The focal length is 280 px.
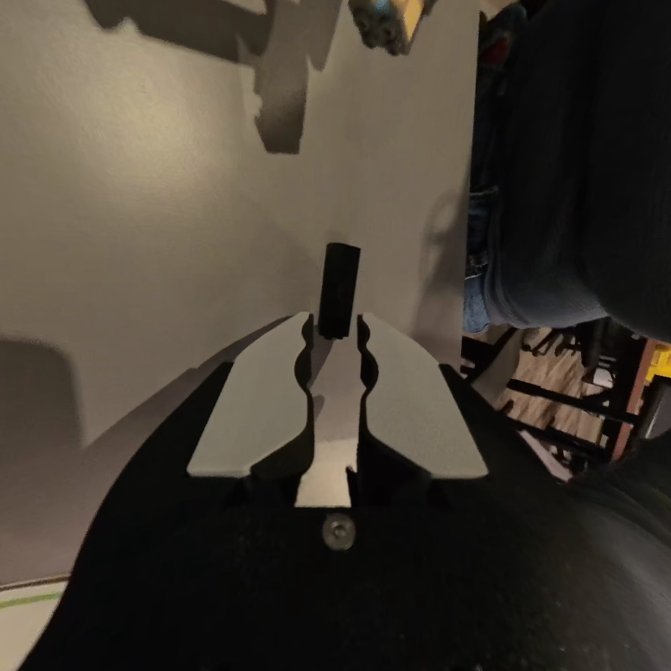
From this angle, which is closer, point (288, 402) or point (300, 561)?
point (300, 561)

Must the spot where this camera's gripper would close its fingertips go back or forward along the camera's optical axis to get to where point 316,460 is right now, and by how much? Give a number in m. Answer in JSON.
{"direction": "forward", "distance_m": 0.029}

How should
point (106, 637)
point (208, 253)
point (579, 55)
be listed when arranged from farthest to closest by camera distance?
point (579, 55), point (208, 253), point (106, 637)

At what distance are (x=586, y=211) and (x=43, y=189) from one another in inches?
12.31

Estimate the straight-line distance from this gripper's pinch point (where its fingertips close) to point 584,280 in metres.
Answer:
0.237

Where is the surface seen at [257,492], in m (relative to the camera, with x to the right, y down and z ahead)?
(-0.016, 0.033, 0.058)

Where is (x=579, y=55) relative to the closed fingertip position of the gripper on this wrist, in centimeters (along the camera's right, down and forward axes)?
(17.4, -19.2, 5.7)

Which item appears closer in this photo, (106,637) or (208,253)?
(106,637)

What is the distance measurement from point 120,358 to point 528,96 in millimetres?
336

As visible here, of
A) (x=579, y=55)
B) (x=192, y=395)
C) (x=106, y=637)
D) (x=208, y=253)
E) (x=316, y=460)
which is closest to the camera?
(x=106, y=637)

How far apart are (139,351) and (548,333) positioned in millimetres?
3298

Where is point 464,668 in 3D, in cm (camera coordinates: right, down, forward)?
(1.7, 4.3, 3.7)

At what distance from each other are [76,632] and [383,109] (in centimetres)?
20.6

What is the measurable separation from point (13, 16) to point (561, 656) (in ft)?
0.549

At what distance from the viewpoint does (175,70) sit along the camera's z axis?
9.2cm

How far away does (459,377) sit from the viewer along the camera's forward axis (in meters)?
0.091

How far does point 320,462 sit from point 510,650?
5.79 inches

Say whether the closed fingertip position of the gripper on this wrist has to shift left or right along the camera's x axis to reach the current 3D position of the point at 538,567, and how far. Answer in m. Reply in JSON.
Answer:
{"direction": "right", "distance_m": 0.034}

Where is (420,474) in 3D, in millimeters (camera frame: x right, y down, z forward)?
(19, 31, 64)

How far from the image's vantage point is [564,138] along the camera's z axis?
0.216 m

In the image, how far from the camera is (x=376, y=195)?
15.9cm

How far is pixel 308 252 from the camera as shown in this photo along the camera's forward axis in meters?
0.139

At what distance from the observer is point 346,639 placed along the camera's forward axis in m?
0.039

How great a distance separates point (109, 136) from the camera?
85mm

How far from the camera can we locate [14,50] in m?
0.071

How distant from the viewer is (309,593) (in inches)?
1.68

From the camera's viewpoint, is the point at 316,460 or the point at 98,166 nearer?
the point at 98,166
